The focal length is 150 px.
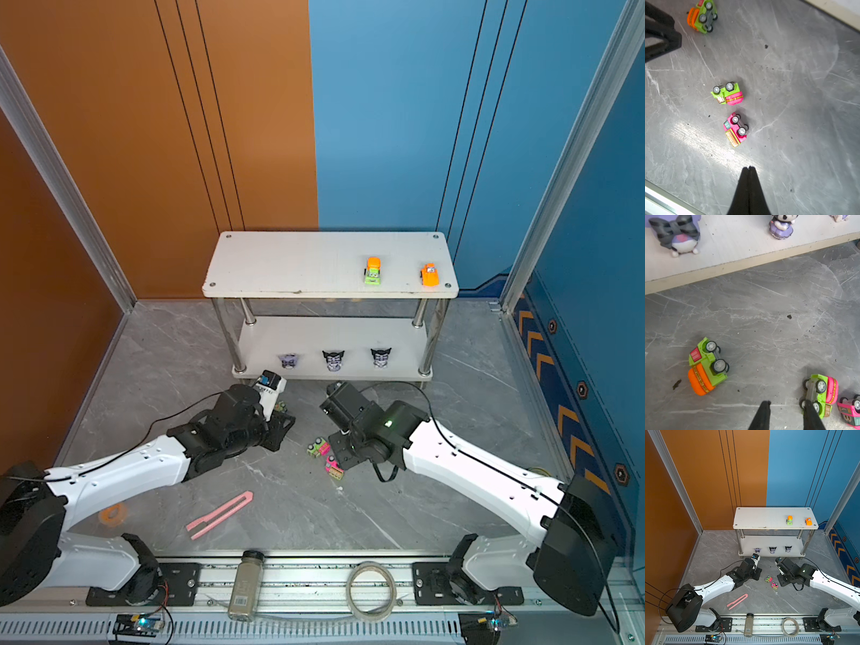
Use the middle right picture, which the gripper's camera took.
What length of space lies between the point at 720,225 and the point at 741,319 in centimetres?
11.0

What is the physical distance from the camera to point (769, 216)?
0.204m

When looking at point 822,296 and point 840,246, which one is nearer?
point 822,296

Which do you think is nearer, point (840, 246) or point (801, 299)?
point (801, 299)

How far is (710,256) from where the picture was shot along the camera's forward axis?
174 millimetres

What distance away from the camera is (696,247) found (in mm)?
177

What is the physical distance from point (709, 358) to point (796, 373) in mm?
109

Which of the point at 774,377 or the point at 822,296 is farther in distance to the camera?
the point at 822,296

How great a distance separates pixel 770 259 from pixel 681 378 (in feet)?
0.546

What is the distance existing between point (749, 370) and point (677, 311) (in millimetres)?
116

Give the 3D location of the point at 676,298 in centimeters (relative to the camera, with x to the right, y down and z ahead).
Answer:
(-9.5, -3.0, 22.8)

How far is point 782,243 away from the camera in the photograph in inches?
7.47

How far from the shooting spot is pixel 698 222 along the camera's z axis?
19.0 cm

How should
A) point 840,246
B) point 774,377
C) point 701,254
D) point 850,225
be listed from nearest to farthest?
point 701,254
point 774,377
point 850,225
point 840,246

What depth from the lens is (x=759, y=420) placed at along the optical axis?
77mm

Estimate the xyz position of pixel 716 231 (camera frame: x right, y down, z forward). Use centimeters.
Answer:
(-3.8, -9.7, 18.7)

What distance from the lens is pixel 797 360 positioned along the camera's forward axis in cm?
20.4

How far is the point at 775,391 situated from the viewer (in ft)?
0.622

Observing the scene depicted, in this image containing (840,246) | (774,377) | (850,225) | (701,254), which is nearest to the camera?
(701,254)

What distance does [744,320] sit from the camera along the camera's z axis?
22.1cm

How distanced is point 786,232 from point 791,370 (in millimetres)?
165

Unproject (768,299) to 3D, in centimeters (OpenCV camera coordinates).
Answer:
(2.5, -3.4, 23.5)

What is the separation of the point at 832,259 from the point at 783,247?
0.495ft
